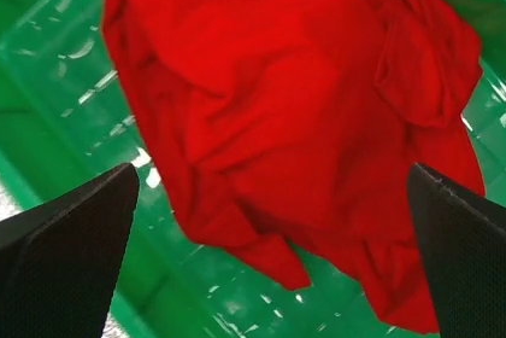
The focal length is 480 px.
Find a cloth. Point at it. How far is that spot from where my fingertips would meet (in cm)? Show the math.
Where the fingertips would meet: pixel (270, 175), depth ≈ 14.9 cm
Cloth: pixel (289, 60), depth ≈ 20.1 cm
Ahead = object depth - fingertip depth = 20.1 - 14.9 = 5.2 cm
Right of the fingertips ≈ 0.8 cm
Down from the fingertips ≈ -4.2 cm
Distance = sqrt(ahead^2 + right^2 + down^2) = sqrt(5.2^2 + 0.8^2 + (-4.2)^2) = 6.7 cm
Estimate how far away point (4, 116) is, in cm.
24.4
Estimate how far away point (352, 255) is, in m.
0.257
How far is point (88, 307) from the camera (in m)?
0.111
